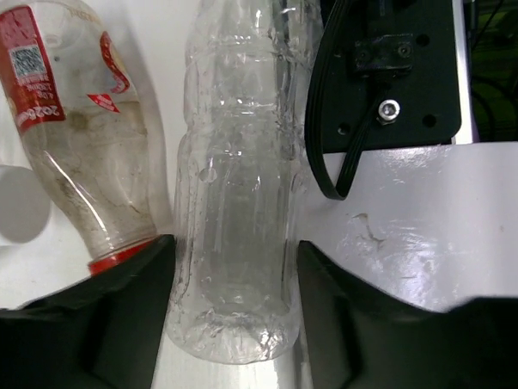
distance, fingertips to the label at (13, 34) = 5.6 inches
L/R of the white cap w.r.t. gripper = left
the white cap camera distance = 6.2 inches
